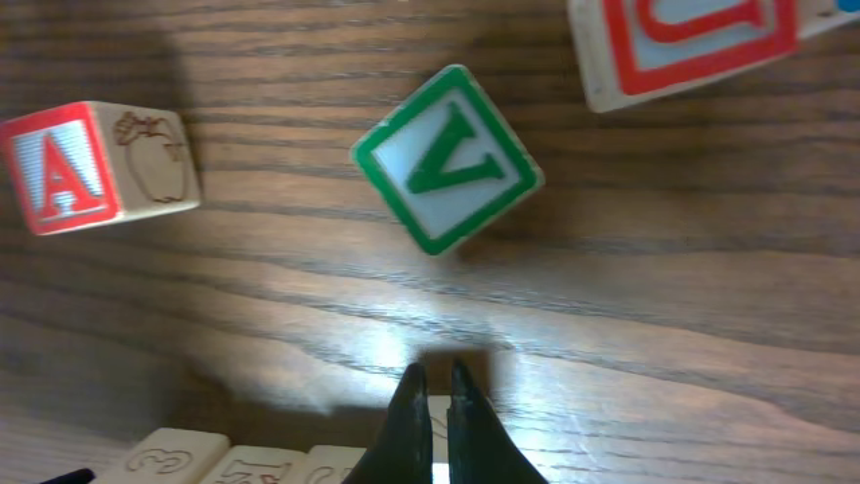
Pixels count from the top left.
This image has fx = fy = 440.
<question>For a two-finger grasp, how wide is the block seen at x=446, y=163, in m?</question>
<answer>0.029 metres</answer>
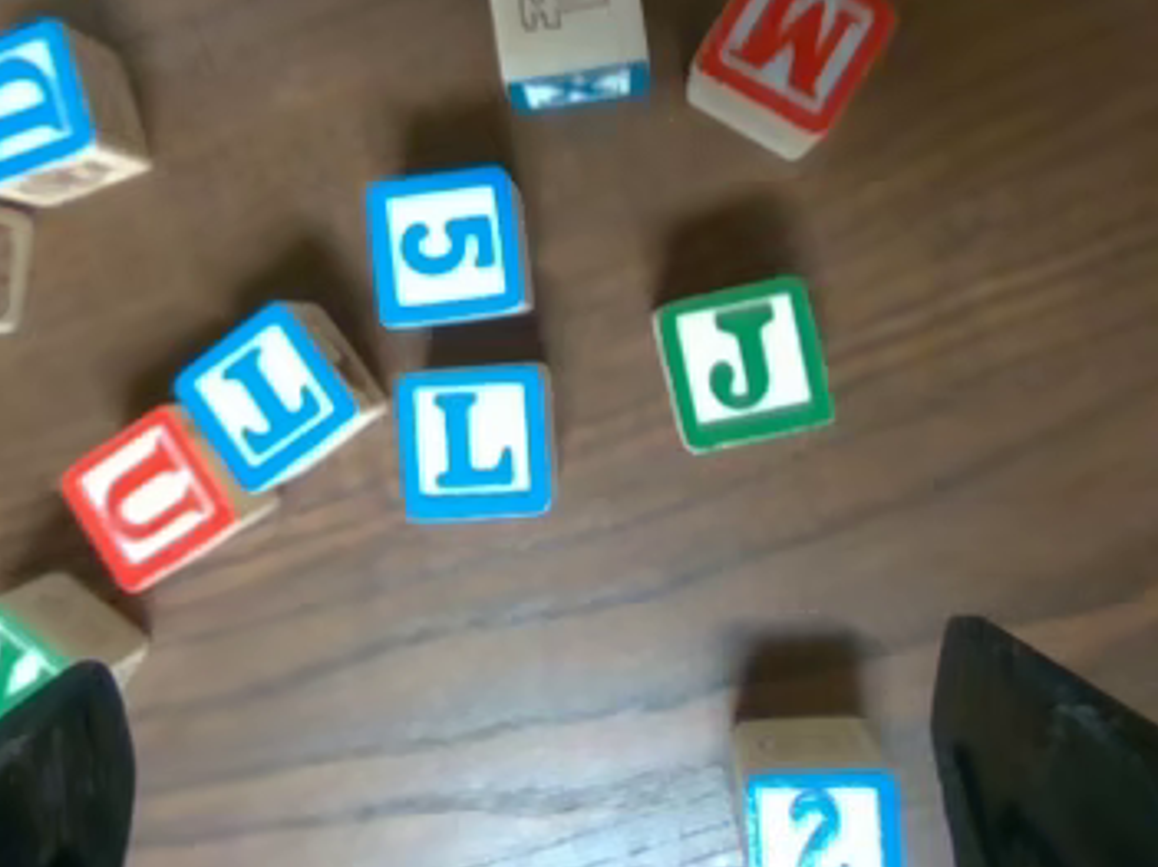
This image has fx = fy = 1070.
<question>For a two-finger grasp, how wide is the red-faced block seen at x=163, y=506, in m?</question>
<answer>0.033 metres</answer>
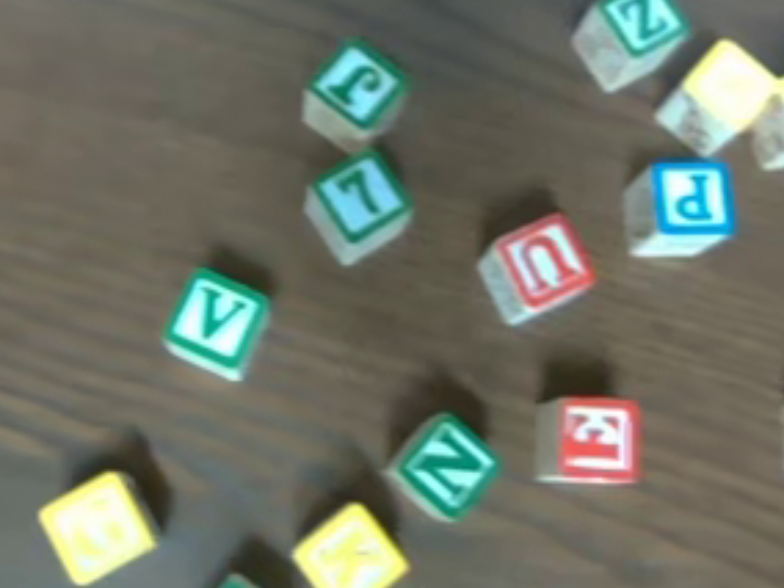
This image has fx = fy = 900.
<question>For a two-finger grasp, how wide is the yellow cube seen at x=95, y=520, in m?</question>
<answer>0.034 metres</answer>
